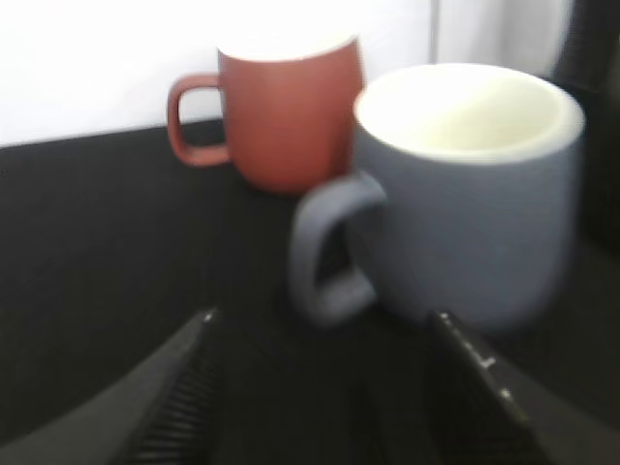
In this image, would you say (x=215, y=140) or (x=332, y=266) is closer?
(x=332, y=266)

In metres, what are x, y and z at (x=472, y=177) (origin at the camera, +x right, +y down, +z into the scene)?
(0.053, -0.013, 0.157)

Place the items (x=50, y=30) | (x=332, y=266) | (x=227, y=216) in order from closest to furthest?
(x=332, y=266), (x=227, y=216), (x=50, y=30)

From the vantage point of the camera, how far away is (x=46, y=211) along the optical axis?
283 mm

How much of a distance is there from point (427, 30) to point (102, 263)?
0.914ft

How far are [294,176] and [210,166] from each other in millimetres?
75

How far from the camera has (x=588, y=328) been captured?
0.602 ft

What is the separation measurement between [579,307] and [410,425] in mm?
88

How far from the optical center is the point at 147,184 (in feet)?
0.975

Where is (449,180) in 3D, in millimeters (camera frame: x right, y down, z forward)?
(46, -12, 159)

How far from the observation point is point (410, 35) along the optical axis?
1.179 ft

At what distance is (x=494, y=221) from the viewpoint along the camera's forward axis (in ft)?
0.537

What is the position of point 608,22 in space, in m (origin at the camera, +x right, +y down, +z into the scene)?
(0.170, -0.110, 0.273)

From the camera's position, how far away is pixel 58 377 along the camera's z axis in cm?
18.7

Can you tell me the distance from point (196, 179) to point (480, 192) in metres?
0.188

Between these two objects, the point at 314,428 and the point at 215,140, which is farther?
the point at 215,140

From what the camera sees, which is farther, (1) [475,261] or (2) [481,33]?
(2) [481,33]

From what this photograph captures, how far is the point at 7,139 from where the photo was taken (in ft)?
1.181

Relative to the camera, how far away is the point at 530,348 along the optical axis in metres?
0.179

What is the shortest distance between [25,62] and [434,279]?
31.9 cm

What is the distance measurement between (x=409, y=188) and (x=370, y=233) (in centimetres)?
2.9

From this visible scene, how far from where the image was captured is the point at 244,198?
275 millimetres

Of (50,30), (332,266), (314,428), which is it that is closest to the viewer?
(314,428)
